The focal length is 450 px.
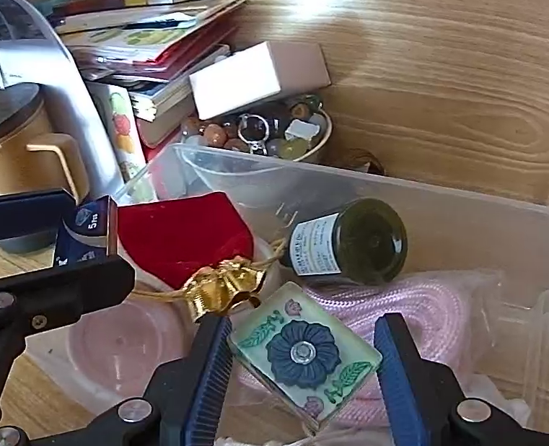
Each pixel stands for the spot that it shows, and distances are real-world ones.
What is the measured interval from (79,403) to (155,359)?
0.230 ft

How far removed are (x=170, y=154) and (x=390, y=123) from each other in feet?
0.542

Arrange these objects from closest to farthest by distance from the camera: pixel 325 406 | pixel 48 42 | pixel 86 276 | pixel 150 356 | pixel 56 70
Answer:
pixel 325 406
pixel 86 276
pixel 150 356
pixel 48 42
pixel 56 70

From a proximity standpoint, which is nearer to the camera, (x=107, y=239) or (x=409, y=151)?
(x=107, y=239)

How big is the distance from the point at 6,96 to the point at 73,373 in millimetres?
231

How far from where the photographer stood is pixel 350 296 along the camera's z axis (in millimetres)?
212

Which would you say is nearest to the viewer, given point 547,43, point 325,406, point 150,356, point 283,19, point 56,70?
point 325,406

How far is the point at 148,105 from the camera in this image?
289 mm

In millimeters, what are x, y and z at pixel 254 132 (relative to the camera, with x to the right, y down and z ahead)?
(-14, -61, 300)

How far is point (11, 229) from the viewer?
167 mm

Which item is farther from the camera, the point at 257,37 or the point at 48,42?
the point at 257,37

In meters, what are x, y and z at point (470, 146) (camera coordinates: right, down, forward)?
(0.144, -0.056, 0.305)

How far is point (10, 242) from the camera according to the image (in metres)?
0.322

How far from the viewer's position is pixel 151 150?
319 mm

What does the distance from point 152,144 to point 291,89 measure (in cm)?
11.0

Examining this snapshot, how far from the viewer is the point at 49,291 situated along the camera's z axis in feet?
0.410

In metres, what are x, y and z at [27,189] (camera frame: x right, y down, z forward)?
(-0.186, -0.025, 0.299)

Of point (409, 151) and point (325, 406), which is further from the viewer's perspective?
point (409, 151)

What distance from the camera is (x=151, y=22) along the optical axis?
0.290 m

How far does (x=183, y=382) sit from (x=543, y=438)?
75mm

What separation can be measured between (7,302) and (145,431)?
6.4 cm

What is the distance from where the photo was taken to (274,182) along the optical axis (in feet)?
0.872

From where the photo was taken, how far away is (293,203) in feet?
0.888
